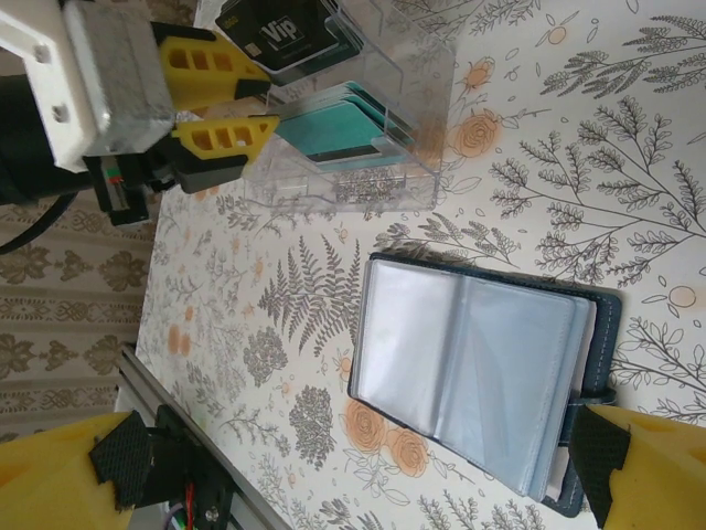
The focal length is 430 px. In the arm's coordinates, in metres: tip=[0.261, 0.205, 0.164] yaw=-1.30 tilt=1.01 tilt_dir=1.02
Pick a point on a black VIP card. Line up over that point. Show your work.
Black VIP card: pixel (292, 38)
Going straight down, the gripper lands at: (597, 392)
Error right in the image ≈ -0.105 m
Error up in the image ≈ 0.197 m
Image right, in the arm's axes = (cos(yaw), sin(yaw)) = (cos(-1.30), sin(-1.30)) = (0.267, -0.964)
Image up, in the arm's axes = (-sin(yaw), cos(yaw)) = (0.964, 0.267)
Move = error right × image right + error up × image up = -0.105 × (0.267, -0.964) + 0.197 × (0.964, 0.267) = (0.162, 0.154) m
Goal = tip + move = (0.261, 0.205) + (0.162, 0.154) = (0.423, 0.359) m
Length of the move = √(0.162² + 0.154²) = 0.224 m
Lined up already (within 0.02 m)? 0.224 ≥ 0.02, so no
